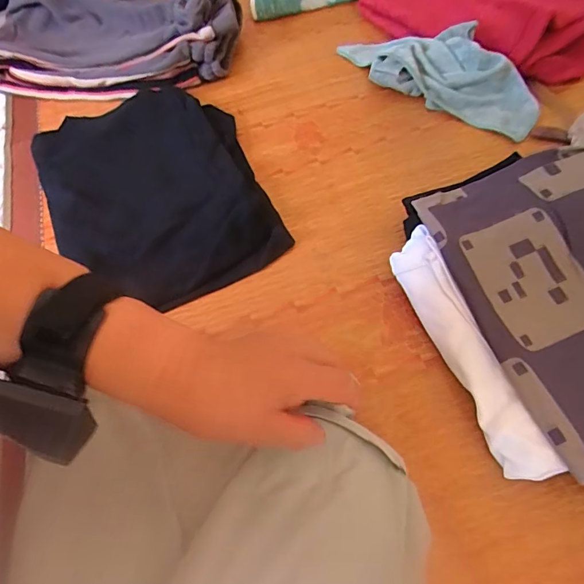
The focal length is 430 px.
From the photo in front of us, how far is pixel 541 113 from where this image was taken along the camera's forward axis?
0.546m

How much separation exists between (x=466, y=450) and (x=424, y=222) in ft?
0.708

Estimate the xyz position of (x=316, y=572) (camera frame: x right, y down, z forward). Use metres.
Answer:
(0.016, 0.188, 0.290)

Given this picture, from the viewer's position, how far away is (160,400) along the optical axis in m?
0.250

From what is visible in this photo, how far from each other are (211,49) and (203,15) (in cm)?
4.8

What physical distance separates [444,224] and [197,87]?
0.453m

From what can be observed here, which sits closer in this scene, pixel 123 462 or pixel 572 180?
pixel 123 462

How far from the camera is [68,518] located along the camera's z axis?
1.074 feet

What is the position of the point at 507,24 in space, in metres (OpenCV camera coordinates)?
(0.287, -0.357, 0.577)

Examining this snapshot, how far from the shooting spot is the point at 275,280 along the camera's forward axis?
486mm

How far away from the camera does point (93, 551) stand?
0.312 m

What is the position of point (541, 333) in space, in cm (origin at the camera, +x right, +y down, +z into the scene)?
(21.7, 3.6, 37.8)

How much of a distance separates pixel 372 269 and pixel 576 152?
23.7 cm

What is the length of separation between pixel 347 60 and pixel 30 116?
521 mm

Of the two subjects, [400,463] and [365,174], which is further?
[365,174]

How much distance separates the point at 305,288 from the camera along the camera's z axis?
0.476 metres

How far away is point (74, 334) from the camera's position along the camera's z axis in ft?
0.756

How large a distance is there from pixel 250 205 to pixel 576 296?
33.3cm

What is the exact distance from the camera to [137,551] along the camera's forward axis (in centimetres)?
30.4

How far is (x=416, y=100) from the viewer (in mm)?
592

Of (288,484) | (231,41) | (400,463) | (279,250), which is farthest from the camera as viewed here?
(231,41)

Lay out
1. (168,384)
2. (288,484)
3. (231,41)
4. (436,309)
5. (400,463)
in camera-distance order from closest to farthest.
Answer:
1. (168,384)
2. (288,484)
3. (400,463)
4. (436,309)
5. (231,41)

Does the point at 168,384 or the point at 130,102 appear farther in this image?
the point at 130,102
